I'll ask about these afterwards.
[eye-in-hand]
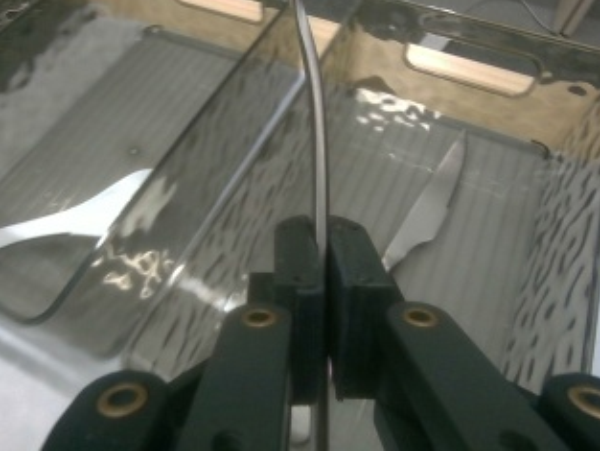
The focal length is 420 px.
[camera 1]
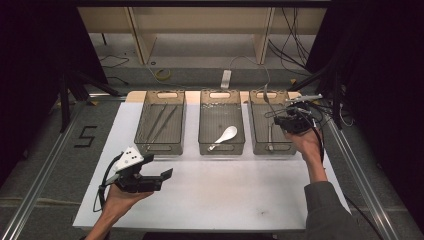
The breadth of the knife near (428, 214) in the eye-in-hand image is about 2.0 cm.
